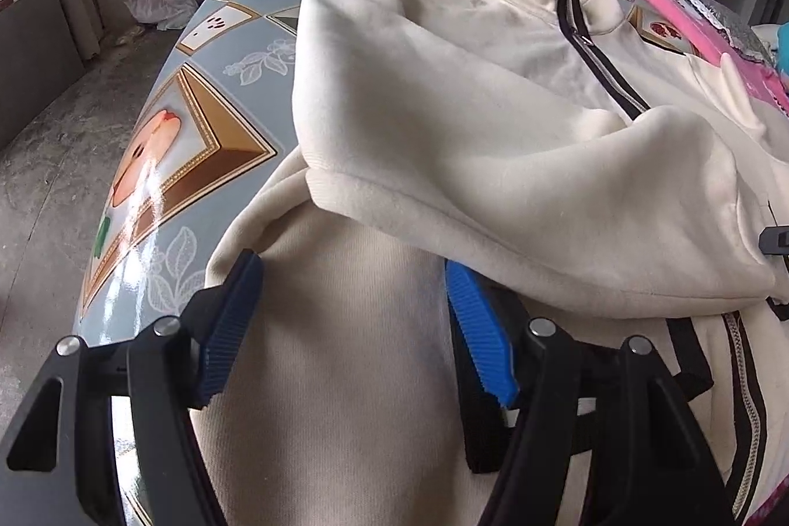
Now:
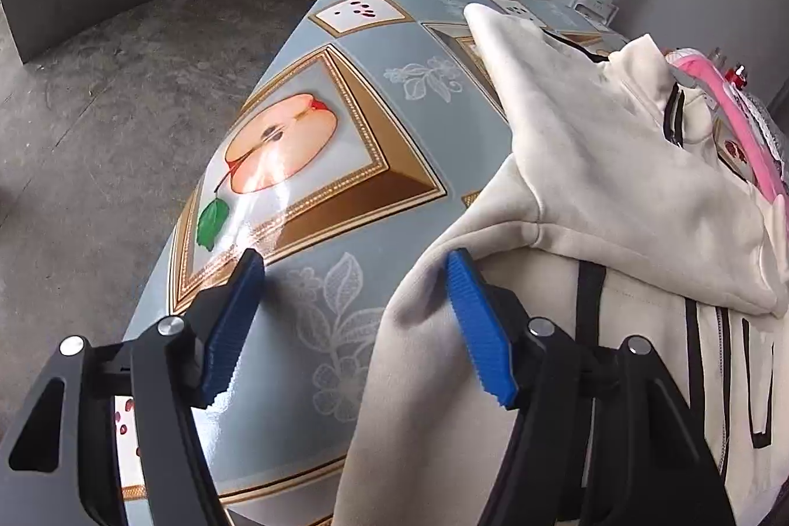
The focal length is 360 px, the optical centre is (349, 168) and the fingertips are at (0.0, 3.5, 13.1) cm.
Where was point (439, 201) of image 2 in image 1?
[268, 162]
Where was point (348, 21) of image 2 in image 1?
[202, 37]
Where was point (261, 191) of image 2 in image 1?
[128, 198]
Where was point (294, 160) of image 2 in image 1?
[149, 166]
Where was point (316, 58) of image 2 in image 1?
[173, 79]
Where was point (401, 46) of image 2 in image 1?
[243, 43]
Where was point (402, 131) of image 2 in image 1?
[235, 114]
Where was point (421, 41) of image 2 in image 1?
[264, 32]
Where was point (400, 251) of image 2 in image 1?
[229, 213]
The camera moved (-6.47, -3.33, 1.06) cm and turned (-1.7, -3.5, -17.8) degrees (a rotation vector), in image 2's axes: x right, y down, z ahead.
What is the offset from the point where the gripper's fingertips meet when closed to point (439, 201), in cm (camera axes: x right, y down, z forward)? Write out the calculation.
In image 1: (268, 162)
Lens distortion: small
Corrected for the turn = (268, 162) rotated by (1.7, 3.5, 17.8) degrees = (298, 131)
Parallax in x = 298 - 439 = -141 px
Pixels from centre = 298 - 349 = -51 px
Depth = (focal length * move right - pixels from centre * move ahead) / parallax = (360 * (-6.47) - (-51) * 1.06) / (-141) = (-2329.2 - (-54.06)) / (-141) = -2275.14 / (-141) = 16.1 cm
Right of the camera = (x - centre x) * depth / focal length = (439 - 349) * 16.1 / 360 = 4.0 cm
Down from the camera = (y - centre y) * depth / focal length = (201 - 168) * 16.1 / 360 = 1.5 cm
From the fingertips = (right, down, depth) - fingertips = (4.0, 1.5, 16.1) - (0.0, 3.5, 13.1) = (4.0, -2.0, 3.0) cm
Would the fingertips close on that exact spot? no
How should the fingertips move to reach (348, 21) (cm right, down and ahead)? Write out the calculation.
In image 1: (202, 37)
Lens distortion: too large to triangulate
Depth ~ 25.7 cm
Right of the camera ~ -0.1 cm
Down from the camera ~ -11.2 cm
From the fingertips = (right, down, depth) - fingertips = (-0.1, -11.2, 25.7) - (0.0, 3.5, 13.1) = (-0.1, -14.7, 12.6) cm
Would the fingertips close on that exact spot? no
